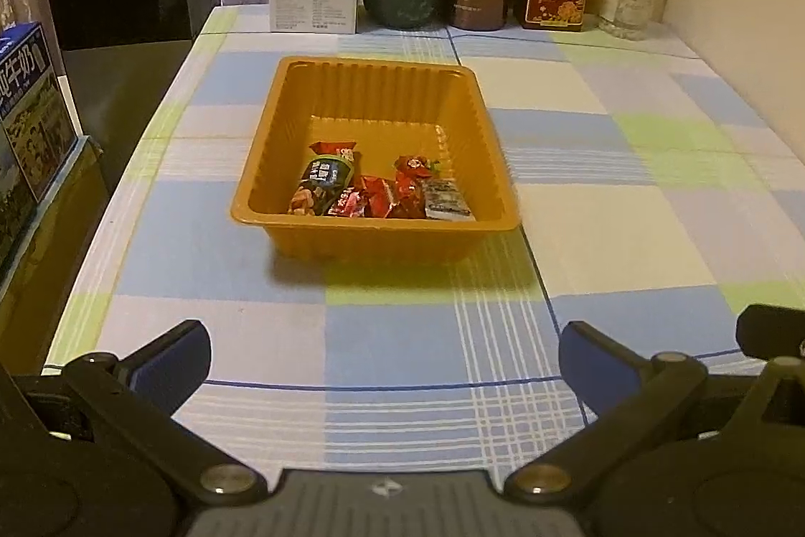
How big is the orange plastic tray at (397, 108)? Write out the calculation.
Actual size ≈ 21.5 cm
Edge pixels: (248, 156), (505, 164)
Apparent size = √((505 - 248)² + (164 - 156)²) = 257 px
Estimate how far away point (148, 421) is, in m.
0.071
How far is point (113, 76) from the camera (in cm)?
100.4
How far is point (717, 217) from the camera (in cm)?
49.5
